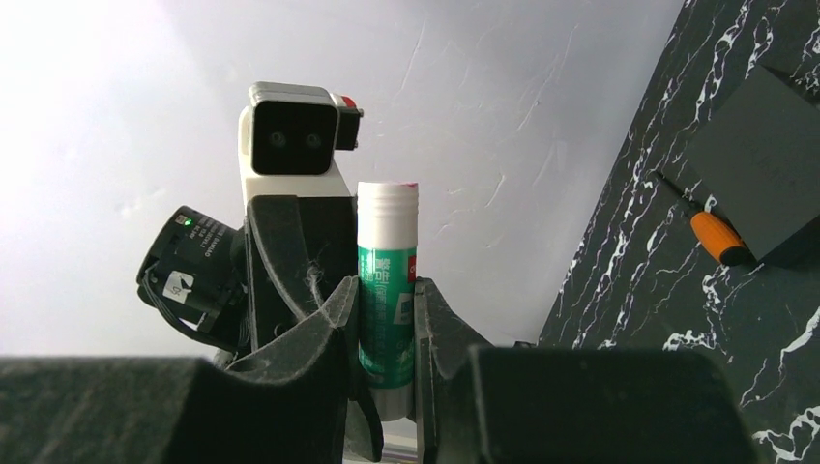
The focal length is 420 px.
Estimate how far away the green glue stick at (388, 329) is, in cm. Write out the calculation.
Actual size ≈ 7.6 cm
Opposite edges: (388, 184), (388, 420)
Apparent size = 420 - 184 = 236 px
Distance = focal length × actual size / apparent size = 420 × 7.6 / 236 = 13.5 cm
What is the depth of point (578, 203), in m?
0.68
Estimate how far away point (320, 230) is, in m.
0.21
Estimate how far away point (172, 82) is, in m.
0.60
